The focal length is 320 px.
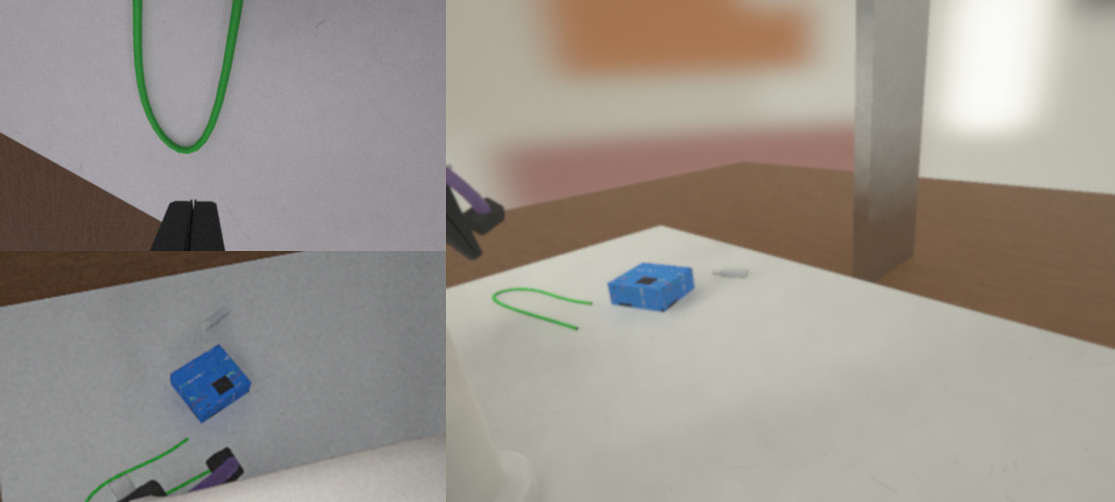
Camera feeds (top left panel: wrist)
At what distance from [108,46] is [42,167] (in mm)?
1869

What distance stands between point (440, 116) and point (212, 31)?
0.372 ft

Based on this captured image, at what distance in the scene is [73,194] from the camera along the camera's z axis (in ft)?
6.076

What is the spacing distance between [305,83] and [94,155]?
180 millimetres

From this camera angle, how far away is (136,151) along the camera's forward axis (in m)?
0.237

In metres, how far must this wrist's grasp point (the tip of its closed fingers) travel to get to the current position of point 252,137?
0.093

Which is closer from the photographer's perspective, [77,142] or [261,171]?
[261,171]

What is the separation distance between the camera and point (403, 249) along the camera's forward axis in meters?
0.202

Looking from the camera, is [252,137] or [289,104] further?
[252,137]

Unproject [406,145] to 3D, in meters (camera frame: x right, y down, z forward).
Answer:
(0.091, 0.010, 0.160)

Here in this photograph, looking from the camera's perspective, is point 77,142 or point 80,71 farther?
point 77,142

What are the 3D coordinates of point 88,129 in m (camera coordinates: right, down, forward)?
(-0.100, 0.003, 0.241)

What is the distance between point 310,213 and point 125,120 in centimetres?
13.8

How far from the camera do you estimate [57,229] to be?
221.3cm

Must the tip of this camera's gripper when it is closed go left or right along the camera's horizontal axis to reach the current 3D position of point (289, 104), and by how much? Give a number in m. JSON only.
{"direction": "right", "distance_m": 0.044}

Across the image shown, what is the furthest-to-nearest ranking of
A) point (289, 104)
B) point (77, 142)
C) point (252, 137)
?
point (77, 142), point (252, 137), point (289, 104)

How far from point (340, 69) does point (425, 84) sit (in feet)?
0.119

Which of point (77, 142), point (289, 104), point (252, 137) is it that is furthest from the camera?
point (77, 142)

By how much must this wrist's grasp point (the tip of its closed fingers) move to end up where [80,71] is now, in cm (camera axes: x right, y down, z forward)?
(-8.3, -6.1, 10.5)

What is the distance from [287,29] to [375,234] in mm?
142

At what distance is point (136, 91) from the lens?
20.2 cm

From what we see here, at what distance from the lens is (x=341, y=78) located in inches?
5.98

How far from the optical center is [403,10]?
0.127 meters

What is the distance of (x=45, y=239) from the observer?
94.47 inches

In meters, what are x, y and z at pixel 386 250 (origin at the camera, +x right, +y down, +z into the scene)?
(0.105, 0.080, 0.208)

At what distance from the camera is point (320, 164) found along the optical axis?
186 mm
